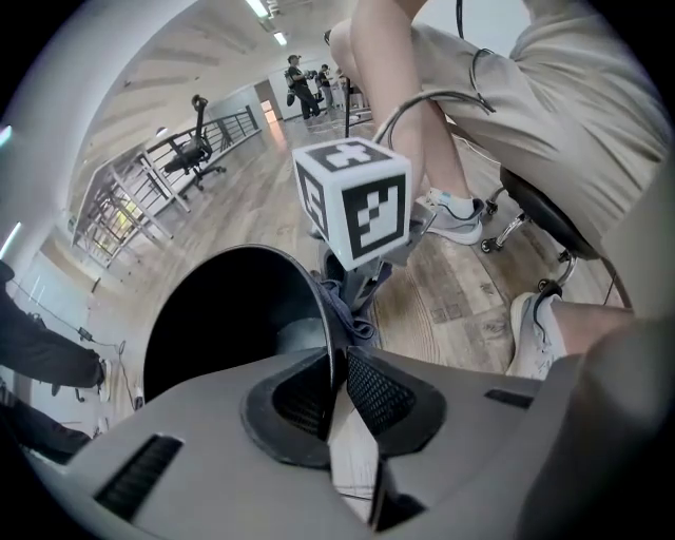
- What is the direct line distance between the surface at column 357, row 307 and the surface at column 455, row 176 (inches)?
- 15.4 inches
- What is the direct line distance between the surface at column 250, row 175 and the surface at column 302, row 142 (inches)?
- 25.6 inches
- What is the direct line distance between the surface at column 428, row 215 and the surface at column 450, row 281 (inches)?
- 9.5 inches
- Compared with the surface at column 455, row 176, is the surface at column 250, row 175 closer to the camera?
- No
